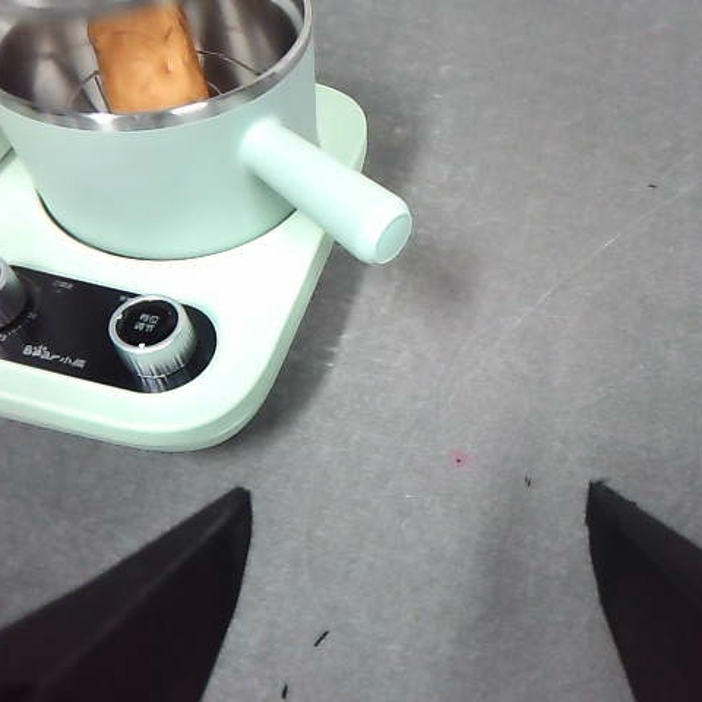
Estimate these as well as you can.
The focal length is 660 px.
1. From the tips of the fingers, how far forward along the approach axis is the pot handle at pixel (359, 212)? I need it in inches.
6.9
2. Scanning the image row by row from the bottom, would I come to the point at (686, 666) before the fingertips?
yes
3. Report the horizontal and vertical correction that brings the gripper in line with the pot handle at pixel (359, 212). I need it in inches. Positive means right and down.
[-1.0, -1.0]
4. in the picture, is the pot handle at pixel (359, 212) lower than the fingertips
no
